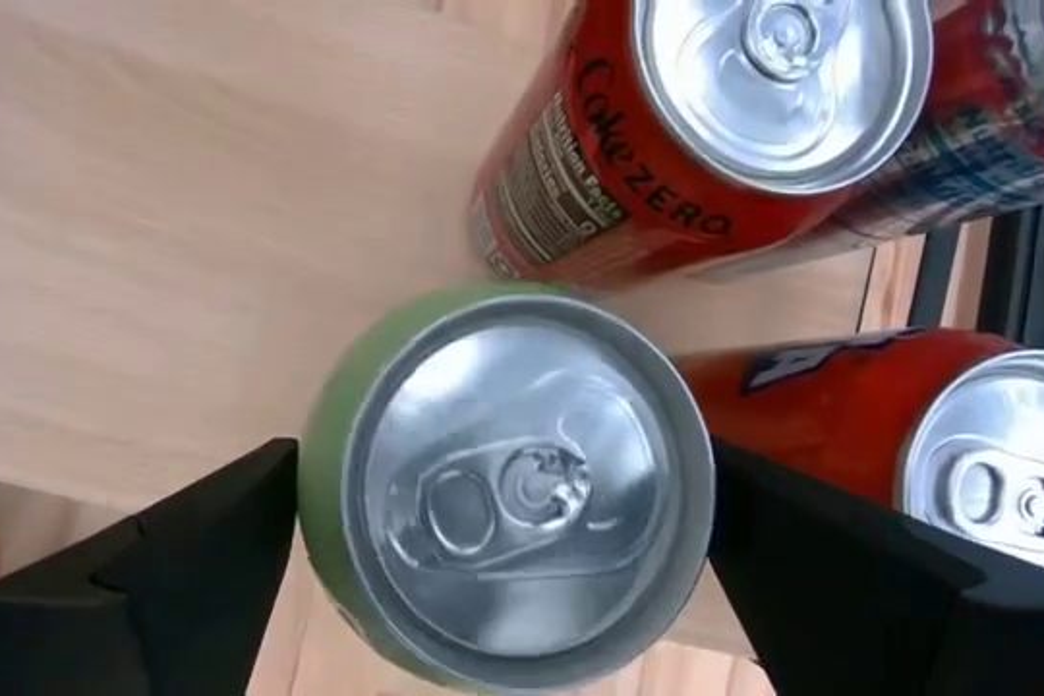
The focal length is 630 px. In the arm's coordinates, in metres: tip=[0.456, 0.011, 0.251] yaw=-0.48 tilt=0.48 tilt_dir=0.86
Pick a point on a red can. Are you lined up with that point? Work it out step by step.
Red can: at (967, 464)
Where the gripper would land: (503, 456)
Error right in the image ≈ 0.085 m
Error up in the image ≈ -0.002 m
Image right, in the arm's axes = (cos(yaw), sin(yaw)) = (cos(-0.48), sin(-0.48)) = (0.887, -0.462)
Image up, in the arm's axes = (-sin(yaw), cos(yaw)) = (0.462, 0.887)
Move = error right · image right + error up · image up = 0.085 · (0.887, -0.462) + (-0.002) · (0.462, 0.887) = (0.074, -0.041) m
Target = tip + move = (0.456, 0.011) + (0.074, -0.041) = (0.530, -0.030) m
Distance to move = √(0.074² + (-0.041)²) = 0.085 m
Lined up (within 0.02 m)? 0.085 ≥ 0.02, so no
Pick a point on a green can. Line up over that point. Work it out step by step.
Green can: at (503, 486)
Where the gripper would land: (503, 456)
Error right in the image ≈ -0.004 m
Error up in the image ≈ -0.002 m
Image right, in the arm's axes = (cos(yaw), sin(yaw)) = (cos(-0.48), sin(-0.48)) = (0.887, -0.462)
Image up, in the arm's axes = (-sin(yaw), cos(yaw)) = (0.462, 0.887)
Move = error right · image right + error up · image up = -0.004 · (0.887, -0.462) + (-0.002) · (0.462, 0.887) = (-0.004, 0.000) m
Target = tip + move = (0.456, 0.011) + (-0.004, 0.000) = (0.452, 0.011) m
Distance to move = √((-0.004)² + 0.000²) = 0.004 m
Lined up before moving (within 0.02 m)? 0.004 < 0.02, so yes
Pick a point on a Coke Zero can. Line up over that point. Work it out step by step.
Coke Zero can: at (698, 116)
Where the gripper would land: (503, 456)
Error right in the image ≈ 0.035 m
Error up in the image ≈ 0.060 m
Image right, in the arm's axes = (cos(yaw), sin(yaw)) = (cos(-0.48), sin(-0.48)) = (0.887, -0.462)
Image up, in the arm's axes = (-sin(yaw), cos(yaw)) = (0.462, 0.887)
Move = error right · image right + error up · image up = 0.035 · (0.887, -0.462) + 0.060 · (0.462, 0.887) = (0.059, 0.037) m
Target = tip + move = (0.456, 0.011) + (0.059, 0.037) = (0.515, 0.048) m
Distance to move = √(0.059² + 0.037²) = 0.070 m
Lined up before moving (within 0.02 m)? 0.070 ≥ 0.02, so no
